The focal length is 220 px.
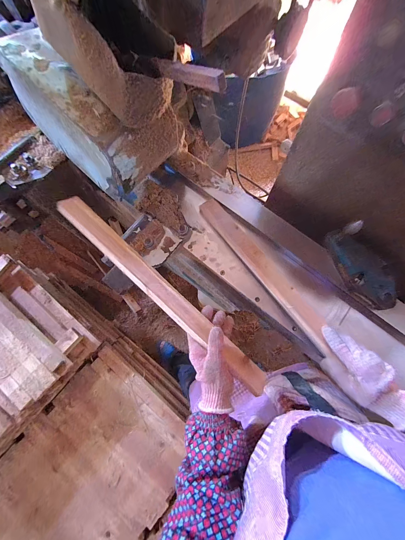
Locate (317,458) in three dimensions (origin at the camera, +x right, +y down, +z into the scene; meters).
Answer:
(0.120, 0.196, 0.229)

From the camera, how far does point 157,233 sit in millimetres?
525

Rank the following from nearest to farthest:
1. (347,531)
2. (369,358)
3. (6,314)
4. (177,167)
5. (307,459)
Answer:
(347,531) → (307,459) → (369,358) → (177,167) → (6,314)

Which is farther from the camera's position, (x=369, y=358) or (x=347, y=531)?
(x=369, y=358)

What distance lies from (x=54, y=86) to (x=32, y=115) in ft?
0.476

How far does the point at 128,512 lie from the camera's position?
713mm

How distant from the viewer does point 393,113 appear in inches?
13.01

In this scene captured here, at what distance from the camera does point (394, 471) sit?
0.567 feet

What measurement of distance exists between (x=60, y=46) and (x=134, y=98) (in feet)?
0.504

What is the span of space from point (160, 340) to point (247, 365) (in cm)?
101.2

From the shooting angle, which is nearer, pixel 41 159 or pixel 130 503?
pixel 41 159

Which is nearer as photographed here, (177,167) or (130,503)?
(177,167)

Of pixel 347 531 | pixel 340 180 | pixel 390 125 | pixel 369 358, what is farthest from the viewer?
pixel 340 180

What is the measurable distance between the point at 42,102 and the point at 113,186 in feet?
0.607

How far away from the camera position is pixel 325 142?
0.425 m

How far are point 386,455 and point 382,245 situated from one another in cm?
47.9

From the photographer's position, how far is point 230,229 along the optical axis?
0.520 metres

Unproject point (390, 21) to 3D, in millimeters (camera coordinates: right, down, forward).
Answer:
(232, -307, 272)

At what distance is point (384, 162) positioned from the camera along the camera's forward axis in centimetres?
37.9

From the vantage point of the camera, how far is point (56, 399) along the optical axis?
771 mm

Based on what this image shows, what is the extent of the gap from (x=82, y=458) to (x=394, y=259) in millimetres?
1111

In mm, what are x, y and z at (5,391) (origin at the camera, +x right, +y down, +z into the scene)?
(-584, 361, 654)

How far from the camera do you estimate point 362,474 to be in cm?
19.5
